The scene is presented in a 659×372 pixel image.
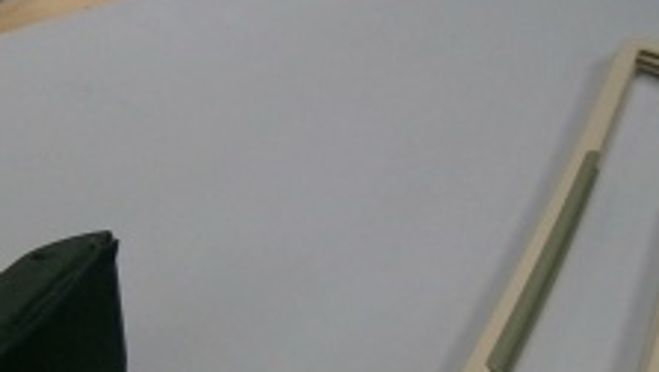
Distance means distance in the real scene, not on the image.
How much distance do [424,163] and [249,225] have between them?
9.8 centimetres

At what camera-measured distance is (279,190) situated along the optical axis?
31.2 centimetres

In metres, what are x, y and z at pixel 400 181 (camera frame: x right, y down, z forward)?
(0.035, -0.002, 0.319)

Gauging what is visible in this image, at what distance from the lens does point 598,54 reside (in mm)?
424

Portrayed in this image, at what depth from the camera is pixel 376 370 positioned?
0.768ft

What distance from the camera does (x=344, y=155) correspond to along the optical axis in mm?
335

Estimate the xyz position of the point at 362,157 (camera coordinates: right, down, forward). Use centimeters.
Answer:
(1.7, -1.4, 33.4)

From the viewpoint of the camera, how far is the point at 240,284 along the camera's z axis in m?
0.265

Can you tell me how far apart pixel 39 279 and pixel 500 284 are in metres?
0.220

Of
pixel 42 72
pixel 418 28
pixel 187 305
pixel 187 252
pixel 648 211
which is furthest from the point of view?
pixel 418 28

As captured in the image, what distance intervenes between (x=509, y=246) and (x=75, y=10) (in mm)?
377

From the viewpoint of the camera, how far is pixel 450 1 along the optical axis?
48.2cm

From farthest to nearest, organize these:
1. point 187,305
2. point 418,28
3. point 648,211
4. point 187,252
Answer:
point 418,28
point 648,211
point 187,252
point 187,305

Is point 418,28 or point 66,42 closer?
point 66,42

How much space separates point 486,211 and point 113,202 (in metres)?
0.176

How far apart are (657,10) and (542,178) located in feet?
0.792

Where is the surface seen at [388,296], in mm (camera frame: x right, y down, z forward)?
(24, 46, 262)

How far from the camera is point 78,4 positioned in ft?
1.645

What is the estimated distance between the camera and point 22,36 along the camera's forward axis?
421 mm

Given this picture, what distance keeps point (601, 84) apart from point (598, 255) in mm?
155

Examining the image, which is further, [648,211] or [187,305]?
[648,211]

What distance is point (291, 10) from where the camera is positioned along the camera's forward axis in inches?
18.23

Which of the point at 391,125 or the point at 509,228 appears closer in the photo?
the point at 509,228
